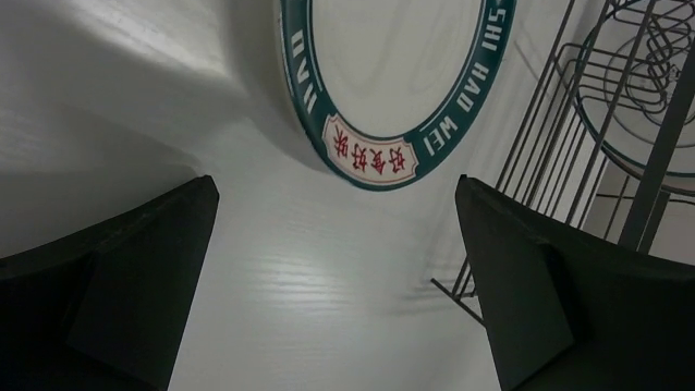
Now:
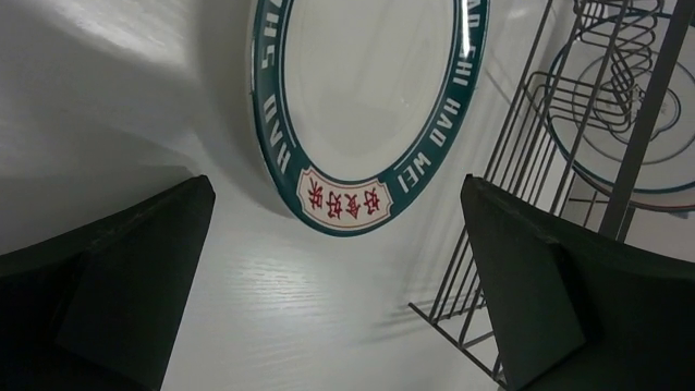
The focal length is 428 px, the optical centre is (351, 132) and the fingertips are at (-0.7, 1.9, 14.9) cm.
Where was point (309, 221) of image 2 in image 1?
[334, 167]
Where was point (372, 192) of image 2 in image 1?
[397, 151]
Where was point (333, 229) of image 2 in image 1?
[358, 180]
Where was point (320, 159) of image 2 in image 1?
[346, 110]
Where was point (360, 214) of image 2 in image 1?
[384, 170]
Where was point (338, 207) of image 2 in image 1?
[363, 160]
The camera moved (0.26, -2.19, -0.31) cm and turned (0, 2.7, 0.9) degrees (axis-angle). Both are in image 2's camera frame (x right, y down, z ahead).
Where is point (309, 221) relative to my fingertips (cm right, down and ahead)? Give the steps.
In image 1: (334, 167)
Lens distortion: small
Without the rotation = (334, 167) rotated by (0, -2.7, -0.9) degrees = (314, 168)
Disparity in y = 168 − 221 = -53 px
Pixels from centre = 168 − 132 = 36 px
Depth = (focal length × move down − pixels from centre × move ahead) ÷ disparity = (428 × (-2.19) − 36 × (-0.31)) ÷ (-53) = (-937.32 − (-11.16)) ÷ (-53) = -926.16 ÷ (-53) = 17.5 cm
Right of the camera = (x − centre x) × depth ÷ focal length = (309 − 351) × 17.5 ÷ 428 = -1.7 cm
Down from the camera = (y − centre y) × depth ÷ focal length = (221 − 132) × 17.5 ÷ 428 = 3.6 cm
Offset = (right, down, depth) − fingertips = (-1.7, 3.6, 17.5) − (-0.7, 1.9, 14.9) = (-1.0, 1.7, 2.6) cm
Would closing now pinch that exact spot? no
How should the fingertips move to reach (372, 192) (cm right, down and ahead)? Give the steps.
In image 1: (397, 151)
Lens distortion: small
Without the rotation = (397, 151) rotated by (0, -2.7, -0.9) degrees = (377, 150)
Disparity in y = 150 − 192 = -42 px
Pixels from centre = 150 − 132 = 18 px
Depth = (focal length × move down − pixels from centre × move ahead) ÷ disparity = (428 × (-2.19) − 18 × (-0.31)) ÷ (-42) = (-937.32 − (-5.58)) ÷ (-42) = -931.74 ÷ (-42) = 22.2 cm
Right of the camera = (x − centre x) × depth ÷ focal length = (372 − 351) × 22.2 ÷ 428 = 1.1 cm
Down from the camera = (y − centre y) × depth ÷ focal length = (192 − 132) × 22.2 ÷ 428 = 3.1 cm
Offset = (right, down, depth) − fingertips = (1.1, 3.1, 22.2) − (-0.7, 1.9, 14.9) = (1.8, 1.2, 7.3) cm
Would closing now pinch that exact spot? no
